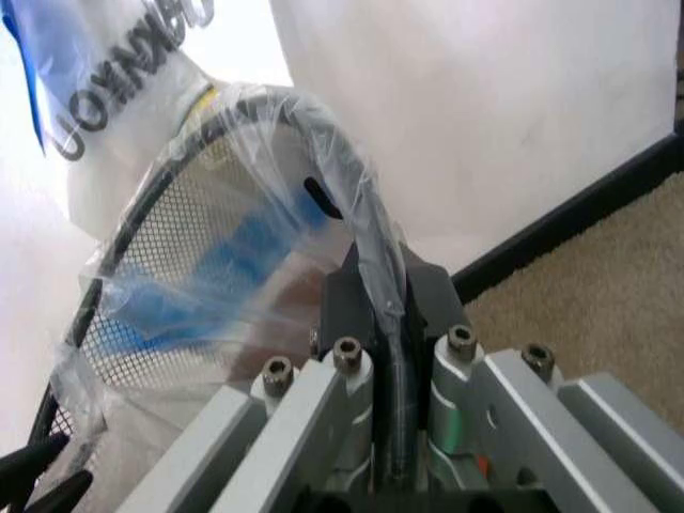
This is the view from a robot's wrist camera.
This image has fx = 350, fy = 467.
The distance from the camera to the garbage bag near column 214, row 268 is 0.212 metres.
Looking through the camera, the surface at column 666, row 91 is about 0.418 metres away.
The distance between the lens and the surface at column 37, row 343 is 0.484 metres.
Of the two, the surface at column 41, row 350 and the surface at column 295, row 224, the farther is the surface at column 41, row 350.
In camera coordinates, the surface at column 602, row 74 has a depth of 0.397 metres.
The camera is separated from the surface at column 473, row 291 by 0.528 metres.
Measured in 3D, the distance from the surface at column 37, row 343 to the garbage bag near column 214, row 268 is 0.451 metres.
